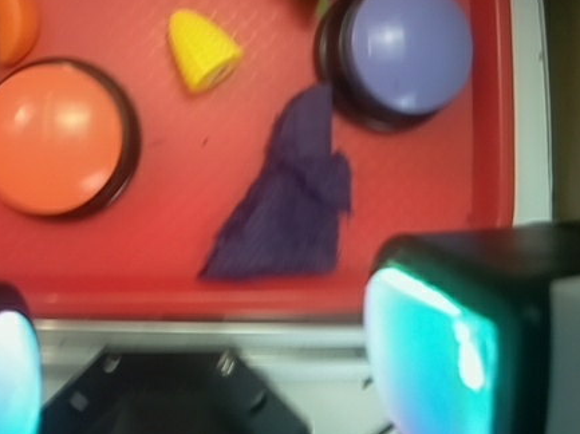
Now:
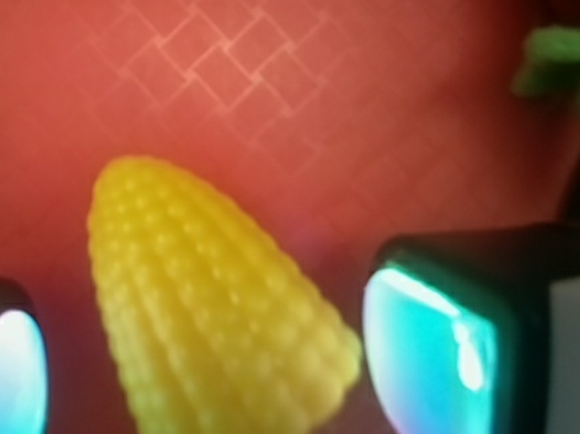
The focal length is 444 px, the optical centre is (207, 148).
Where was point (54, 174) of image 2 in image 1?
[151, 24]
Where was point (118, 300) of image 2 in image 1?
[179, 41]
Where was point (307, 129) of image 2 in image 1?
[229, 9]
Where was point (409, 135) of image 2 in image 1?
[262, 11]
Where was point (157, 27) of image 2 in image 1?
out of view
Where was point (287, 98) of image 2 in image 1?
[223, 0]
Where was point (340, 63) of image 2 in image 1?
out of view
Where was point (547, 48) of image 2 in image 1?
out of view
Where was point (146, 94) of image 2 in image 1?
out of view
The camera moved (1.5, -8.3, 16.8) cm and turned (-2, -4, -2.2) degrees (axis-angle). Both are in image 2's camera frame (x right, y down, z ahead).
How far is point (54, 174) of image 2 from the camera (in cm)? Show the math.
In image 1: (151, 24)
Lens distortion: small
Corrected for the turn = (151, 24) rotated by (2, 4, 2.2) degrees = (187, 6)
Disparity in y = 6 − 174 = -168 px
Pixels from centre = 6 − 148 = -142 px
Depth = (focal length × move down − pixels from centre × move ahead) / disparity = (444 × (-8.3) − (-142) × 16.8) / (-168) = (-3685.2 − (-2385.6)) / (-168) = -1299.6 / (-168) = 7.7 cm
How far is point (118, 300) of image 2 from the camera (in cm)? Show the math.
In image 1: (179, 41)
Lens distortion: small
Corrected for the turn = (179, 41) rotated by (2, 4, 2.2) degrees = (214, 24)
Disparity in y = 24 − 300 = -276 px
Pixels from centre = 24 − 148 = -124 px
Depth = (focal length × move down − pixels from centre × move ahead) / disparity = (444 × (-8.3) − (-124) × 16.8) / (-276) = (-3685.2 − (-2083.2)) / (-276) = -1602 / (-276) = 5.8 cm
